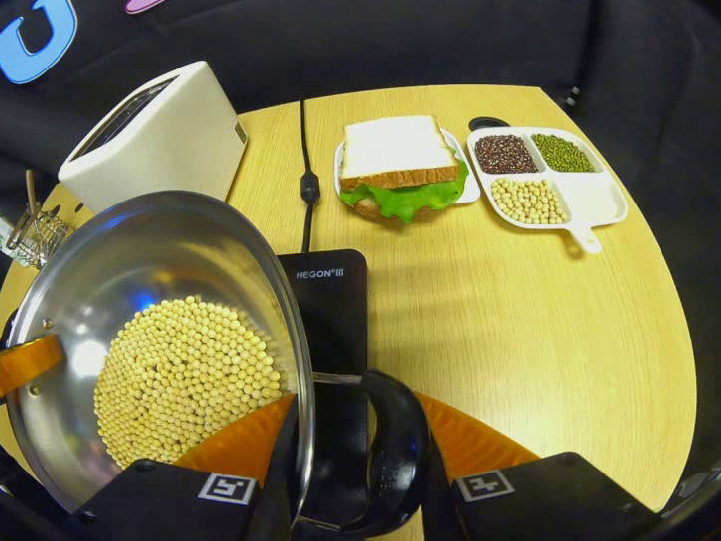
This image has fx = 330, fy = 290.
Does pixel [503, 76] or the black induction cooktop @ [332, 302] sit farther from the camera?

pixel [503, 76]

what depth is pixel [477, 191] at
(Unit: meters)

approx. 0.271 m

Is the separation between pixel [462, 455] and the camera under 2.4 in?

no

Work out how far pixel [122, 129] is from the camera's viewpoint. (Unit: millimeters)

approx. 226 mm

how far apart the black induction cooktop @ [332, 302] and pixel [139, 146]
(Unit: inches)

approx. 8.4 in

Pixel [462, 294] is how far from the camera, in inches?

approx. 9.3 in

